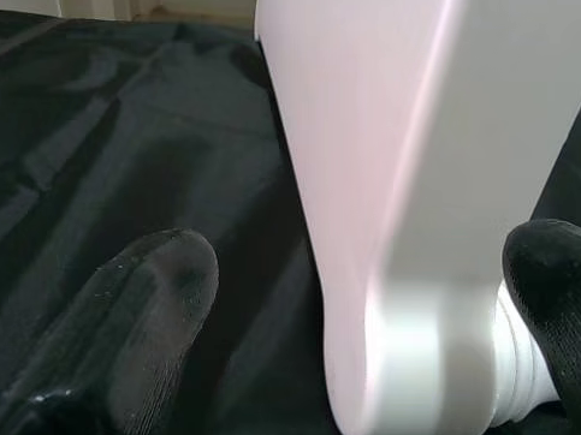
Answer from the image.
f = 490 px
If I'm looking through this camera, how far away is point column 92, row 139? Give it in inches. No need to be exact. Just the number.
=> 11
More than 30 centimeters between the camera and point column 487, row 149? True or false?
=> false
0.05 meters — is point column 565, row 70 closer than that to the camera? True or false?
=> false
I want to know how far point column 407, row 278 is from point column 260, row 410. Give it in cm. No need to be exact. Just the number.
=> 5
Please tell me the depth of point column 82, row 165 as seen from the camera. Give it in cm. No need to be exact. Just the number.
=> 24
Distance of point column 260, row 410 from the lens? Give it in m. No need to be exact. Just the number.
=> 0.13
